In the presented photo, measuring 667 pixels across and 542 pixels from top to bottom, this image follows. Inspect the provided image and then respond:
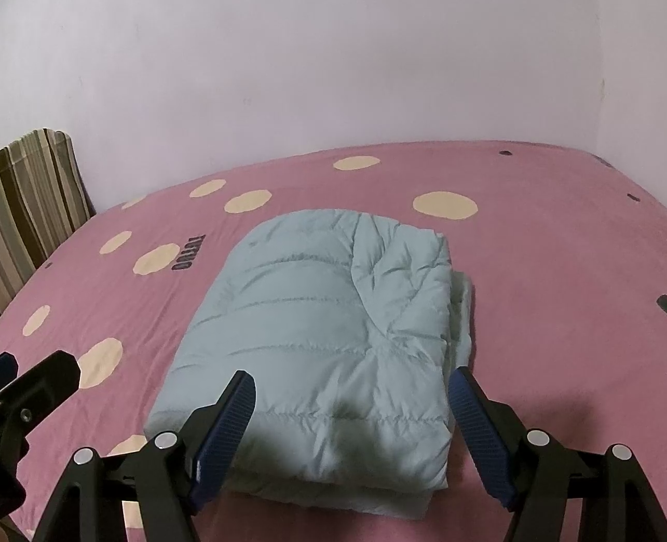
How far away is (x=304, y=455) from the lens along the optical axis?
143 mm

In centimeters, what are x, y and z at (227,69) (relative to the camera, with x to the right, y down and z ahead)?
(-29.5, -55.3, 69.9)

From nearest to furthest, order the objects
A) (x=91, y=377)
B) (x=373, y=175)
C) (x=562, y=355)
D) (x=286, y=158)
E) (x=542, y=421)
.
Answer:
1. (x=542, y=421)
2. (x=562, y=355)
3. (x=91, y=377)
4. (x=373, y=175)
5. (x=286, y=158)

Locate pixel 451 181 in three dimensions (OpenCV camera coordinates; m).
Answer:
(0.209, -0.164, 0.523)

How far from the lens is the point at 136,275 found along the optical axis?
1.536 ft

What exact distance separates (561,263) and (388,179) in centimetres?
34.7

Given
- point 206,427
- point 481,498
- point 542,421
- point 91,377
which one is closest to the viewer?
point 206,427

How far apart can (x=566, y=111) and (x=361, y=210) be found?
749 mm

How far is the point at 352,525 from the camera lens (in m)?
0.154

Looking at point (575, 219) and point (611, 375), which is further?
point (575, 219)

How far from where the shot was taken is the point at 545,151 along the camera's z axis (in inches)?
24.95

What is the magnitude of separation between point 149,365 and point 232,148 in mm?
704

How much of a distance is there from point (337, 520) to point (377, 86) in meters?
0.845

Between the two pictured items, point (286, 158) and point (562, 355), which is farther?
point (286, 158)

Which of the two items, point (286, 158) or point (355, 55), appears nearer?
point (355, 55)

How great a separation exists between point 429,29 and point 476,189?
0.492 metres

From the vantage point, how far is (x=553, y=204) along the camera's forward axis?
42.1 cm

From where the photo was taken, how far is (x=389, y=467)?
14.1cm

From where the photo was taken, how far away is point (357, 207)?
48.9 cm

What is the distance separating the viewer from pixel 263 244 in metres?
0.281

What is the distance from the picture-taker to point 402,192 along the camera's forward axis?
51.0 cm

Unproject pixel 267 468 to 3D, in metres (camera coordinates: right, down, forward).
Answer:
(-0.038, 0.106, 0.144)

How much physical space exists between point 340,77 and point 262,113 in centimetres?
22.8
